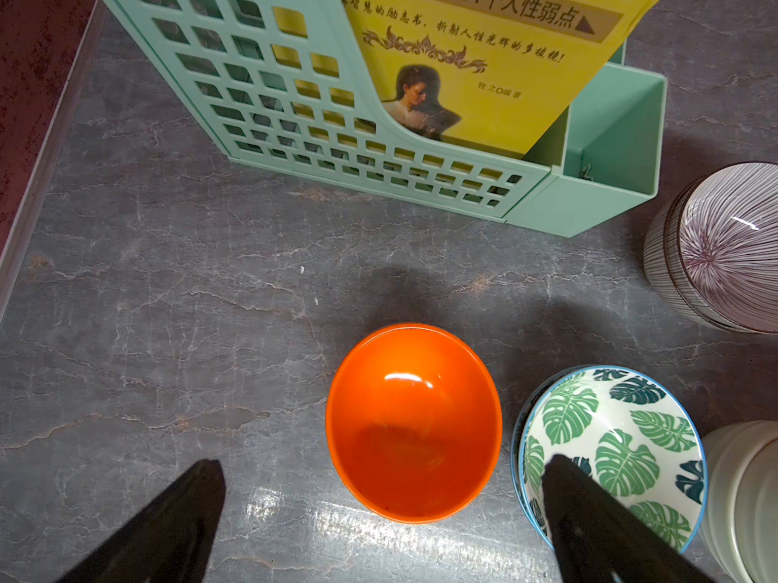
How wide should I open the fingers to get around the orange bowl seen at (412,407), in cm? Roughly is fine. That'd be about 11 cm.
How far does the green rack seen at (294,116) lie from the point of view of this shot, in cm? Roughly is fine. Roughly 22 cm from the viewpoint.
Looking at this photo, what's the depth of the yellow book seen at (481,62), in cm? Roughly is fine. It's about 17 cm away.
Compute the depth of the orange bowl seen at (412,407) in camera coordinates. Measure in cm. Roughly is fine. The depth is 25 cm.
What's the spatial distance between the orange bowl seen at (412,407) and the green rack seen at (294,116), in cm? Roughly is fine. Roughly 21 cm in a straight line.
